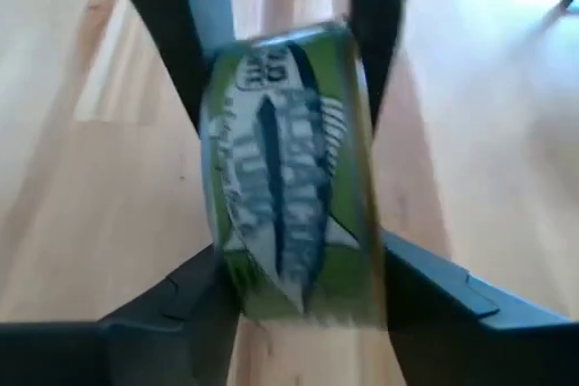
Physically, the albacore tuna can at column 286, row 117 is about 5.8 centimeters in length.
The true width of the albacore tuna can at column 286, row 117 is 3.3 centimeters.
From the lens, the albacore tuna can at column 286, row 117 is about 7.0 centimeters away.
